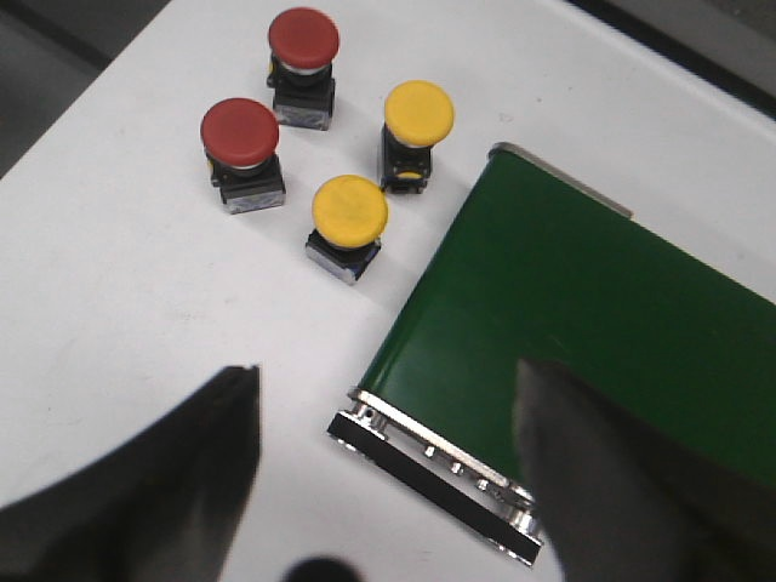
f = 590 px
Does the yellow button seen at (418, 109) have a width larger than 21 mm?
a) Yes b) No
=> a) Yes
What distance separates the red button seen at (303, 35) from the camera?
a) 156 mm b) 37 mm c) 76 mm d) 320 mm
=> d) 320 mm
